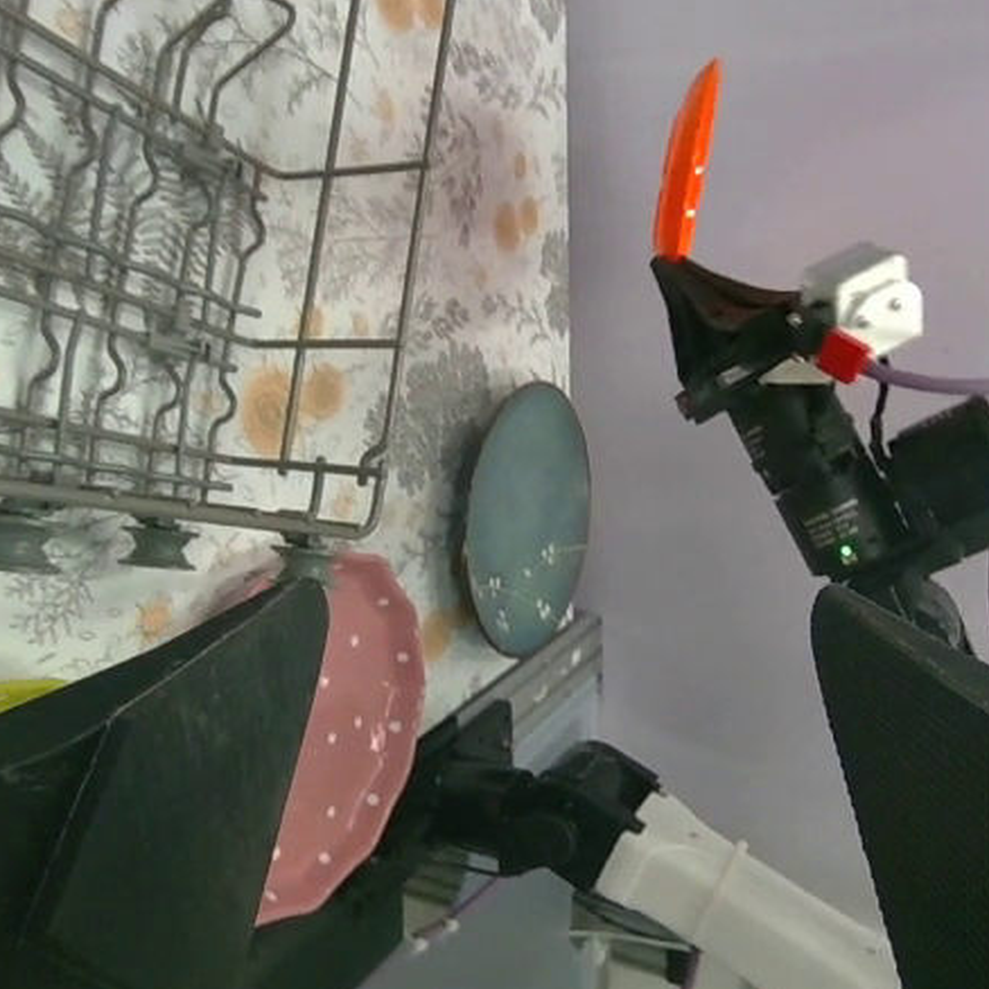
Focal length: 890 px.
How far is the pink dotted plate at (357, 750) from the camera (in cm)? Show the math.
True size ≈ 18.3 cm
Opposite edges: (321, 903), (392, 577)
Size in pixels = sqrt((392 - 321)^2 + (903 - 577)^2) = 334 px
Depth = focal length * true size / size in pixels = 890 * 18.3 / 334 = 48.8 cm
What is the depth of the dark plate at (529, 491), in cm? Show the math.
True size ≈ 20.9 cm
Opposite edges: (518, 656), (535, 383)
Size in pixels = sqrt((535 - 518)^2 + (656 - 383)^2) = 274 px
Depth = focal length * true size / size in pixels = 890 * 20.9 / 274 = 67.9 cm
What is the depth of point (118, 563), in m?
0.35
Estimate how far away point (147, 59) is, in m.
0.37
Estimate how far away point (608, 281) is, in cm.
79.6
